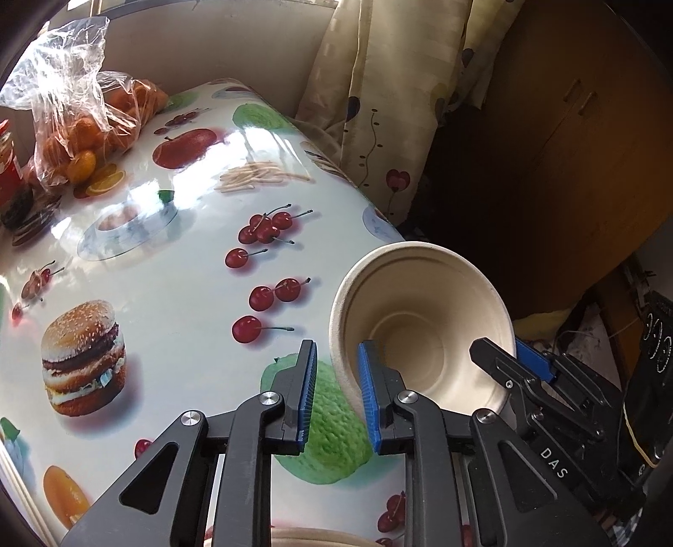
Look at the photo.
**Which is the more distant of the surface at (160, 300) and the surface at (496, 197)?**
Farther: the surface at (496, 197)

**Compute the depth of the surface at (386, 91) in camera coordinates. A rough figure will do.**
That's 12 in.

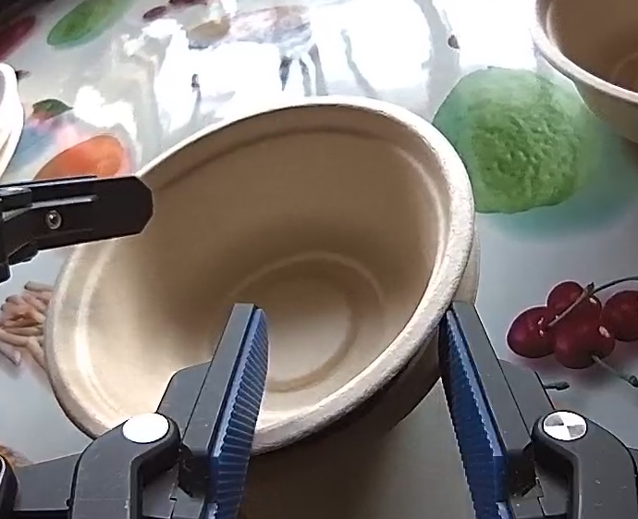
**Which is the more distant of the surface at (600, 413) and the surface at (96, 51)?**
Farther: the surface at (96, 51)

**Compute the depth of the surface at (95, 272) in camera coordinates. A rough figure will do.**
That's 7 in.

